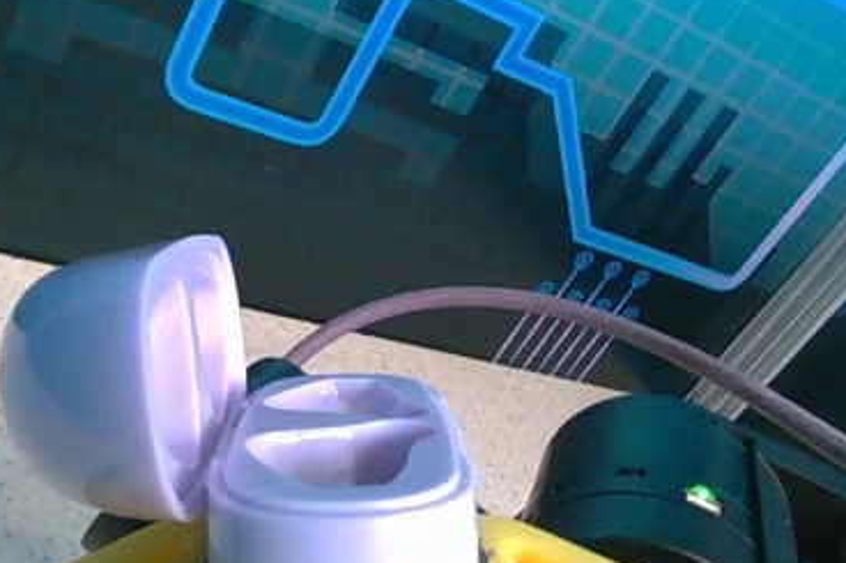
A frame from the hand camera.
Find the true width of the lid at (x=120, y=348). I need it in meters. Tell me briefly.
Something like 0.023 meters.
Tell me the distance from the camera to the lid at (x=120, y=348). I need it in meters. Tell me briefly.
Approximately 0.073 meters.
